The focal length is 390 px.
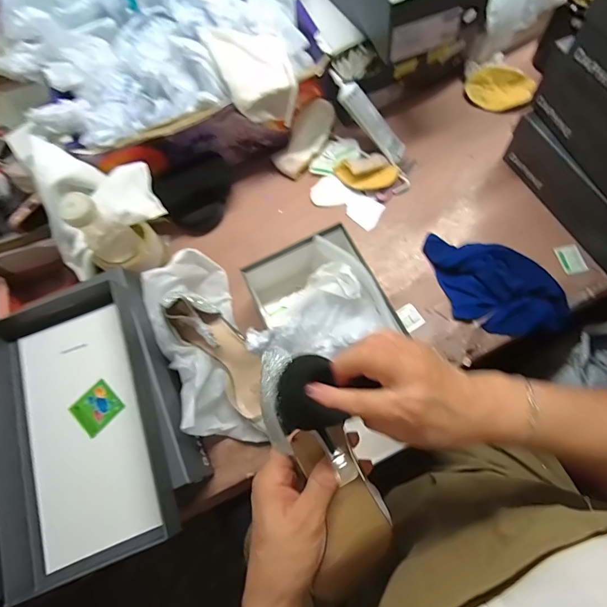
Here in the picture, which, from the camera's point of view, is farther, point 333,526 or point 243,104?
point 243,104

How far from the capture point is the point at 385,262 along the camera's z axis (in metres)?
0.613

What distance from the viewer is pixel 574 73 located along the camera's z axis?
0.450 m

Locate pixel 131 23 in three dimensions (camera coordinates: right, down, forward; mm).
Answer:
(-265, -436, 615)

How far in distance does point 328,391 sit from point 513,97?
660mm

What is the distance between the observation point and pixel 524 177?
0.616 m

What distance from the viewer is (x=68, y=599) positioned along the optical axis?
1.127 metres

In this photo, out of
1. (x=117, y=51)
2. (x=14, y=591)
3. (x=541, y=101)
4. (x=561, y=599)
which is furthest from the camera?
(x=117, y=51)

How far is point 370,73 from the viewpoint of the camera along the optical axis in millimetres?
665

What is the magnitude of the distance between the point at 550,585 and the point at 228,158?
65.2cm

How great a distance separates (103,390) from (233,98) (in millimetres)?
424

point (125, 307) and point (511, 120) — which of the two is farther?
point (511, 120)

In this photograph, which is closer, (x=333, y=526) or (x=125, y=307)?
(x=333, y=526)

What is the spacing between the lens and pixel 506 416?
296 mm

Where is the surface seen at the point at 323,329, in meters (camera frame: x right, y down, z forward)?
(0.030, 0.036, 0.542)

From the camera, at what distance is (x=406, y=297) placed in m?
0.586

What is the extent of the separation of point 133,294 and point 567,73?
0.631 metres

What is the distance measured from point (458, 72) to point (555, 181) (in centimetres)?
28.3

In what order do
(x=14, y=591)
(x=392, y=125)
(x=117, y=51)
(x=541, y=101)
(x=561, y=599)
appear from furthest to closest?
1. (x=392, y=125)
2. (x=117, y=51)
3. (x=541, y=101)
4. (x=14, y=591)
5. (x=561, y=599)

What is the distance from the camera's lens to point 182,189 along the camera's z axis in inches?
25.32

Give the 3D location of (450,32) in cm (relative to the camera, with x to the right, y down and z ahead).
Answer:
(20.7, -38.0, 52.5)

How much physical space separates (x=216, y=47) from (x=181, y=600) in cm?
147.5

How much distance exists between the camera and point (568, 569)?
23.6 cm
